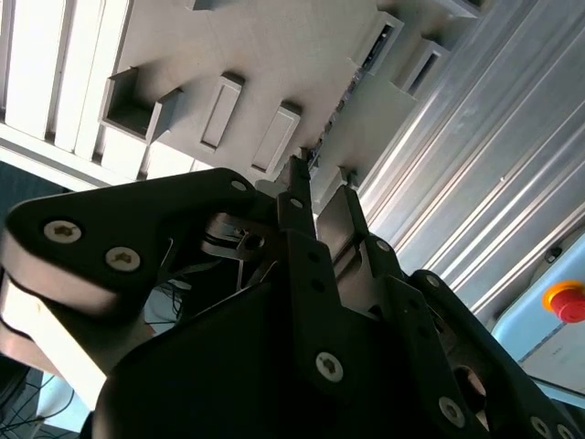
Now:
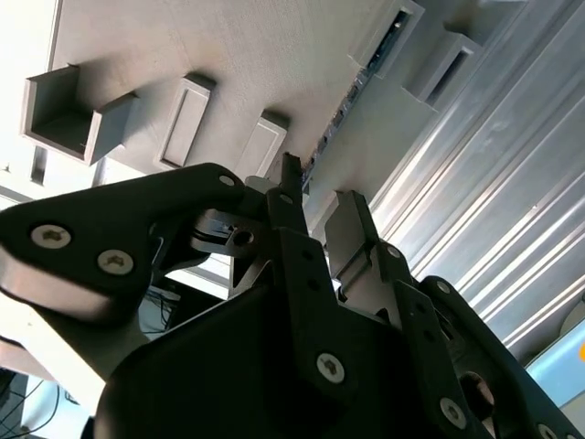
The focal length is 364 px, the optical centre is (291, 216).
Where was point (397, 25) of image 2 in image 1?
[383, 35]
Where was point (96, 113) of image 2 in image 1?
[158, 103]
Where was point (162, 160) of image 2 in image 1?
[201, 142]
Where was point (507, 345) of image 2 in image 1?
[486, 302]
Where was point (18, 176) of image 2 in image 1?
[81, 158]
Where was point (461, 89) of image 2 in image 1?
[436, 83]
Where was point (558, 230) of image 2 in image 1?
[522, 199]
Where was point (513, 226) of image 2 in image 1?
[484, 196]
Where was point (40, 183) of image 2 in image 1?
[99, 163]
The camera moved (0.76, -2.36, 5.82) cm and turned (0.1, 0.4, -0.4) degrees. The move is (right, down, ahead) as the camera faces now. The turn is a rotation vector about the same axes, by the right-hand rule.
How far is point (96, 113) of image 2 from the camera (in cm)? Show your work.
In image 1: (158, 103)
Lens distortion: small
Corrected for the turn = (158, 103) rotated by (-0.1, -0.4, 0.4) degrees = (156, 102)
Parallax in x = 156 - 96 = 60 px
Pixels from centre = 156 - 291 = -135 px
Depth = (focal length · move right - pixels from centre · move ahead) / parallax = (364 · 0.76 - (-135) · 5.82) / 60 = (276.64 - (-785.7)) / 60 = 1062.34 / 60 = 17.7 cm
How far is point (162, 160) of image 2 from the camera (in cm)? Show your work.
In image 1: (201, 142)
Lens distortion: small
Corrected for the turn = (201, 142) rotated by (-0.1, -0.4, 0.4) degrees = (199, 142)
Parallax in x = 199 - 162 = 37 px
Pixels from centre = 199 - 291 = -92 px
Depth = (focal length · move right - pixels from centre · move ahead) / parallax = (364 · 0.76 - (-92) · 5.82) / 37 = (276.64 - (-535.44)) / 37 = 812.08 / 37 = 21.9 cm
